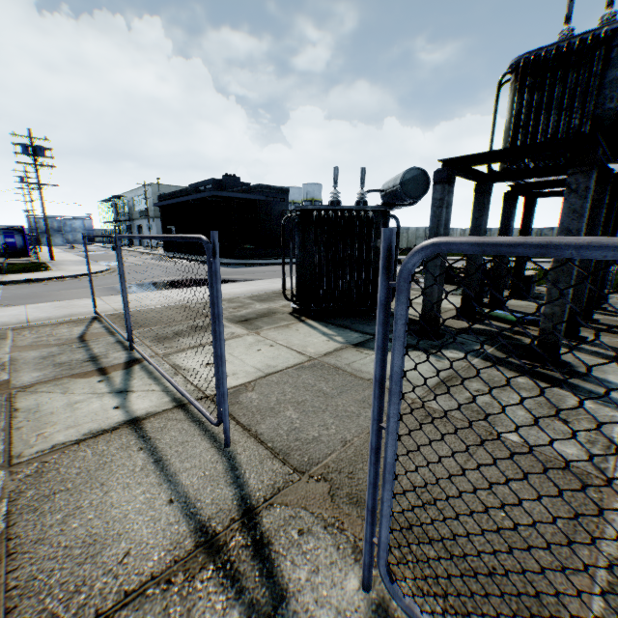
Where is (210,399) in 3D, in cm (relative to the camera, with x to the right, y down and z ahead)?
(-134, 123, 423)

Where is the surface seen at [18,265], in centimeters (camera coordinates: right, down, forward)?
(-2122, -321, 2259)

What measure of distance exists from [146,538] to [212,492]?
0.56 metres

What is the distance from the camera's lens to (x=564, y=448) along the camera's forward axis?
10.8ft

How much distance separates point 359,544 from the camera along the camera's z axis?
2.25m

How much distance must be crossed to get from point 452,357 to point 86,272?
20094mm

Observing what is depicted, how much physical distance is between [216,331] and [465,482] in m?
2.72

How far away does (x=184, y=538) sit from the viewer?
7.50ft

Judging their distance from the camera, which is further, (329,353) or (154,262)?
(154,262)

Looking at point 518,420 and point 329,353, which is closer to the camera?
point 518,420

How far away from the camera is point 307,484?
2.79 m

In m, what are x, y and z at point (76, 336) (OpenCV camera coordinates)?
(-5.10, 0.60, 6.79)

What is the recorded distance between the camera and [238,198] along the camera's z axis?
30500 millimetres

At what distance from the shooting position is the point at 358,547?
2225mm

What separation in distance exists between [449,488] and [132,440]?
10.6 ft

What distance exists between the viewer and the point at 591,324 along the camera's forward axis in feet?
26.1

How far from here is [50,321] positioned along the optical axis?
26.1 ft

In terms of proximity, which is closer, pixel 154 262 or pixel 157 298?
pixel 157 298

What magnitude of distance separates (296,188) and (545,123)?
64.0 meters

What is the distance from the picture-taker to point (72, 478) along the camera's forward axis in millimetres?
2840

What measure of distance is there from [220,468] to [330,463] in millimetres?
1067

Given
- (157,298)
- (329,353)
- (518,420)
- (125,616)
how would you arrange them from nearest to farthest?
(125,616)
(518,420)
(329,353)
(157,298)

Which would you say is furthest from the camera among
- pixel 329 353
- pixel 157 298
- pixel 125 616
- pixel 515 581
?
pixel 157 298
